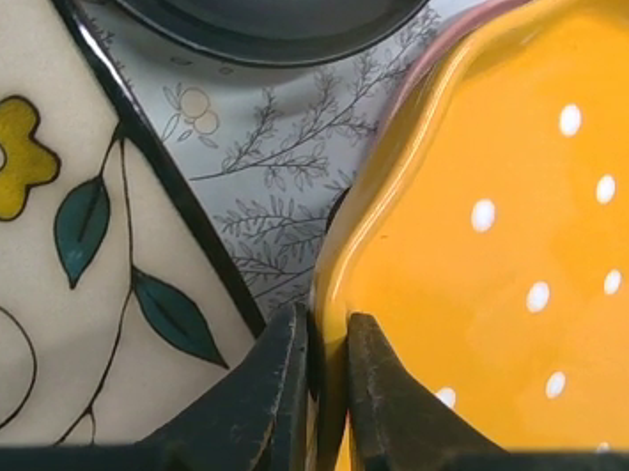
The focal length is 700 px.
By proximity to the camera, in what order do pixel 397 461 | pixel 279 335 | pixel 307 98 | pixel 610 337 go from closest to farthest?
pixel 397 461 → pixel 279 335 → pixel 610 337 → pixel 307 98

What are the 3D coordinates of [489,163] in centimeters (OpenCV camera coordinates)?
(4.1, -1.7, 16.1)

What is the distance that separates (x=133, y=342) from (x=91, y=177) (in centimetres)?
4.7

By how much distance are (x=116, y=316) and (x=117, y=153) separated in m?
0.04

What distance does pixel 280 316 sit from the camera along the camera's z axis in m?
0.14

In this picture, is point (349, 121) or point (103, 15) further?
point (349, 121)

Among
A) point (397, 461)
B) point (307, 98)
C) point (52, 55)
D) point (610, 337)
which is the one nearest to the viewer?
point (397, 461)

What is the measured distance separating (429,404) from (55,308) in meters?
0.13

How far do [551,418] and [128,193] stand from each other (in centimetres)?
13.3

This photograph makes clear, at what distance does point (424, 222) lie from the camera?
0.15 meters

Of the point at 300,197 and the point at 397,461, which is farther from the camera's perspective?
the point at 300,197

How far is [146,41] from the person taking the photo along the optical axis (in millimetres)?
222

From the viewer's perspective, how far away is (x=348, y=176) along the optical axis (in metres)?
0.26

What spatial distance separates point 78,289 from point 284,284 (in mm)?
84

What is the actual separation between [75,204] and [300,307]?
73 mm

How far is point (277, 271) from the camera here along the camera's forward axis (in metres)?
0.25

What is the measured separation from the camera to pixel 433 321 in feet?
0.53

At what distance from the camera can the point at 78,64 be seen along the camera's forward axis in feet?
0.59

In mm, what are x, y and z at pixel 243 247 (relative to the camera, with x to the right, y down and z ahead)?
(-25, 4, 245)

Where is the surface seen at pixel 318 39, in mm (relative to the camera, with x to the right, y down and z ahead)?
(1, -59, 212)

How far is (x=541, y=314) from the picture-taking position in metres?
0.18

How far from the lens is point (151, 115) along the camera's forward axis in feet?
0.74

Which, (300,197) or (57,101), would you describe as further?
(300,197)
